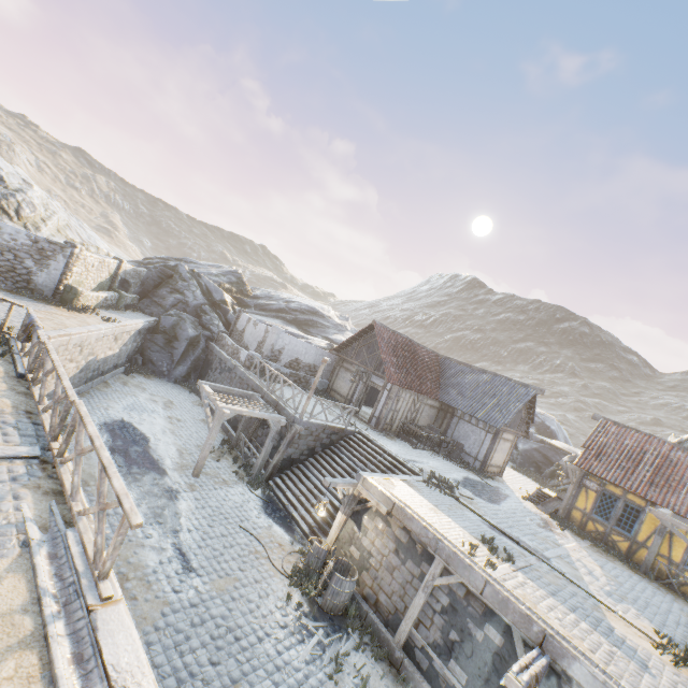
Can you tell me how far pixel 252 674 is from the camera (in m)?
7.41

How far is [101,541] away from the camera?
4.52 meters

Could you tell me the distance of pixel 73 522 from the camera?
5.14 m

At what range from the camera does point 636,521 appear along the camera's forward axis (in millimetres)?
15383

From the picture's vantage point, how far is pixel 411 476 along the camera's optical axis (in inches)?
564

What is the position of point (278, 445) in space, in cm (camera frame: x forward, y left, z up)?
(1609, 304, -475)

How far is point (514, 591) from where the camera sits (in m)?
8.61

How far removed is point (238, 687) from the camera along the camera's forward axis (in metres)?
7.05

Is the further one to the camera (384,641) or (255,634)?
(384,641)

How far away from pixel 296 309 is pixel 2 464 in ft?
107

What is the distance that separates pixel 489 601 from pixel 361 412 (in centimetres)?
1585

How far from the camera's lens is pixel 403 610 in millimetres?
9641

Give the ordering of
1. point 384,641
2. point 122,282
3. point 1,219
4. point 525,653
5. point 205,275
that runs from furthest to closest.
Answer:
point 205,275
point 122,282
point 1,219
point 384,641
point 525,653

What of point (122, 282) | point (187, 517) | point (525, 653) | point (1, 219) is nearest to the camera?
point (525, 653)

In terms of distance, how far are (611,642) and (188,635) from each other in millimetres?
9844

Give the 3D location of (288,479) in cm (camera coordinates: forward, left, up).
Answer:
(1570, 253, -620)

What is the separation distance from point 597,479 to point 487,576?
11.9m

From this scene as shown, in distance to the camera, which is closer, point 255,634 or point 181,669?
point 181,669

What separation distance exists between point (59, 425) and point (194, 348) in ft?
65.0

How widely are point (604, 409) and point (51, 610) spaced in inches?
3691

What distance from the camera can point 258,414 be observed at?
581 inches

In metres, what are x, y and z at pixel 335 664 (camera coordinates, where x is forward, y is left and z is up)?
(8.38, 0.20, -7.82)

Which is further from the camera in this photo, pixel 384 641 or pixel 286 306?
pixel 286 306
